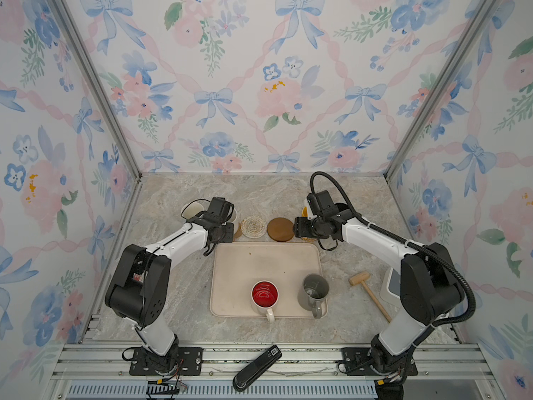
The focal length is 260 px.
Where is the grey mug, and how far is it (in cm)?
(313, 288), 87.4 cm
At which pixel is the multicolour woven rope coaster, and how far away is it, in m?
(253, 227), 1.037 m
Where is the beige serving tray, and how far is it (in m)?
(286, 264), 0.959 m
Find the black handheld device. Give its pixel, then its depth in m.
(271, 355), 0.733 m
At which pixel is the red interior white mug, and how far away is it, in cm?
(265, 293), 86.3 cm
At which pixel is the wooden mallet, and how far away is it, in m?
(361, 277), 0.901 m
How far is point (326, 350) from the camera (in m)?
0.788
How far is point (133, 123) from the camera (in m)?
1.051
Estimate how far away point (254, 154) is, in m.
1.188
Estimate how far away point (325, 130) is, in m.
1.091
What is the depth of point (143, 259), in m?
0.514
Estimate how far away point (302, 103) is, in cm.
100.2
